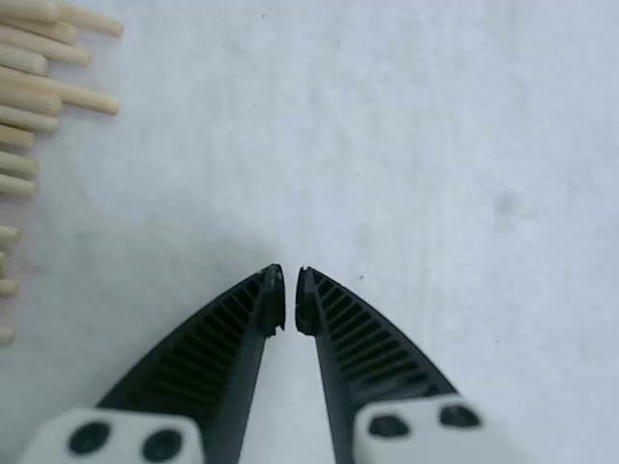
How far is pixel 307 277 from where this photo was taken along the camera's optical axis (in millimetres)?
126

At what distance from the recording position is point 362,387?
3.39 inches

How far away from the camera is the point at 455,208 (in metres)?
0.149

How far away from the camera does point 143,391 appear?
8.4 cm

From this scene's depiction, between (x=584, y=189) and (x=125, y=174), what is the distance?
15.5 centimetres

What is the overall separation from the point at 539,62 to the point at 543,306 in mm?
86

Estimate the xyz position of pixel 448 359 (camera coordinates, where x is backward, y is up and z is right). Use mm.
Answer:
(-148, -45, 48)

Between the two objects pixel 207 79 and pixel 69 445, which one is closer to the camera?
pixel 69 445

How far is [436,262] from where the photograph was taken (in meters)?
0.148

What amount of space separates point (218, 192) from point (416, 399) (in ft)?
0.274

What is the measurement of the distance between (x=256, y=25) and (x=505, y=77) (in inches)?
3.44

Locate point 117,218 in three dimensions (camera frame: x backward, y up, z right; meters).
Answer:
(-0.131, 0.002, -0.055)

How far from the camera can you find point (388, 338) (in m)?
0.101

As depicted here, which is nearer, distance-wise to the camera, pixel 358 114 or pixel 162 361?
pixel 162 361

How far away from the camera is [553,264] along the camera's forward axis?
15.4cm

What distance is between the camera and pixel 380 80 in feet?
0.481

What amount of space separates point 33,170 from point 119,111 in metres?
0.029

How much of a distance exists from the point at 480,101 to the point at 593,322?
88 mm

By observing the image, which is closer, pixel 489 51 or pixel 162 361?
pixel 162 361

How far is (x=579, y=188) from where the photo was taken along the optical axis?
15.6 centimetres

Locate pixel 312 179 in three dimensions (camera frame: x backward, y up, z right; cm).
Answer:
(-14.1, 1.4, 0.3)
